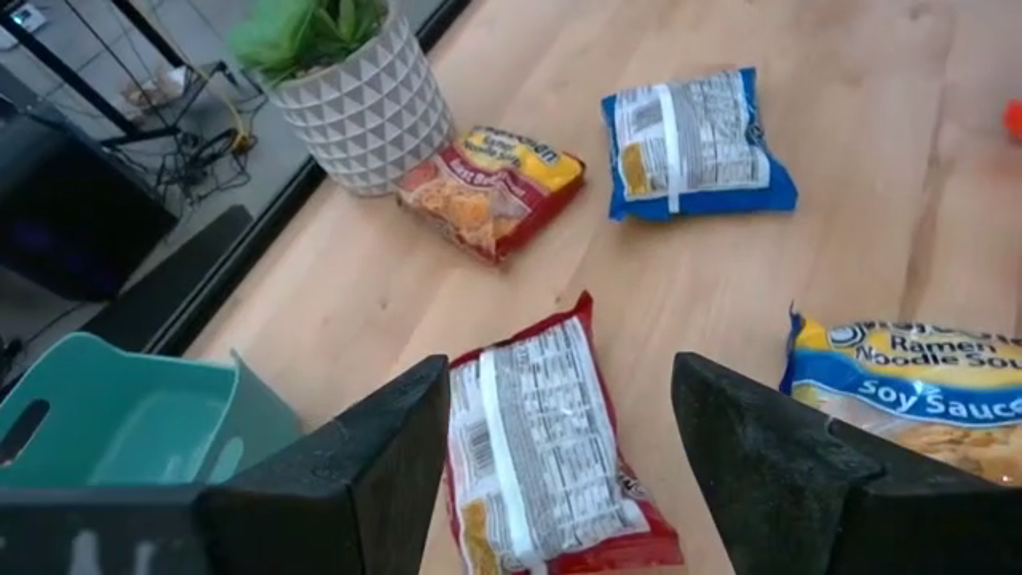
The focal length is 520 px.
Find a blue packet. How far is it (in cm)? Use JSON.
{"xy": [693, 165], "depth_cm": 33.3}
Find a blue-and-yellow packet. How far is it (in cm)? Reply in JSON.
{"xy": [917, 380], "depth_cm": 22.1}
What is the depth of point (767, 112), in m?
0.393
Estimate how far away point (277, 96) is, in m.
0.399
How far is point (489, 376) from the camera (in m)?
0.293
